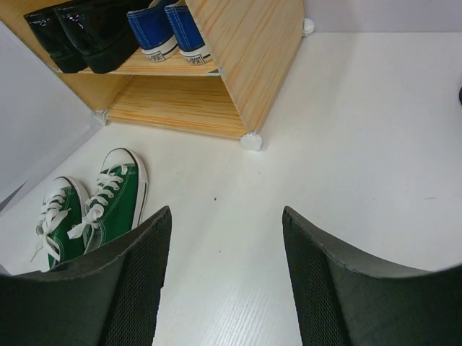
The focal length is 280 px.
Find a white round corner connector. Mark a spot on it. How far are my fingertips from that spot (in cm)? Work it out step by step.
Where the fingertips would meet: pixel (226, 213), depth ≈ 14.9 cm
White round corner connector: pixel (250, 140), depth ≈ 47.0 cm
Ahead = object depth − fingertip depth = 47.0 − 14.9 = 32.1 cm
Right of the fingertips ≈ 3.7 cm
Down from the fingertips ≈ -7.5 cm
Total distance = √(ahead² + right² + down²) = √(32.1² + 3.7² + (-7.5)²) = 33.2 cm
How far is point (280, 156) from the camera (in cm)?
45.9
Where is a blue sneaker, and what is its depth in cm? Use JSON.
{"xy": [149, 24], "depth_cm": 41.1}
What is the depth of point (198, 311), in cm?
37.1
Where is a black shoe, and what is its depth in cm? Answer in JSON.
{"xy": [44, 23], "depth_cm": 46.6}
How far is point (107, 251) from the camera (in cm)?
8.8
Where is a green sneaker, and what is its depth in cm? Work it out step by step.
Position in the image: (114, 207)
Edge pixels: (92, 193), (140, 218)
Apparent size = √((140 − 92)² + (218 − 193)²) = 54 px
True size ≈ 8.6 cm
Depth = focal length × true size ÷ apparent size = 280 × 8.6 ÷ 54 = 44.6 cm
